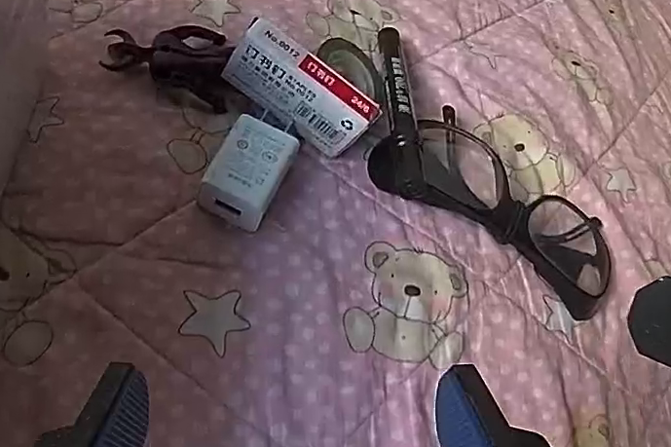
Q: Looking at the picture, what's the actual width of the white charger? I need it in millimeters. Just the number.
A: 30
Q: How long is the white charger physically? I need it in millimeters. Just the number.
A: 47
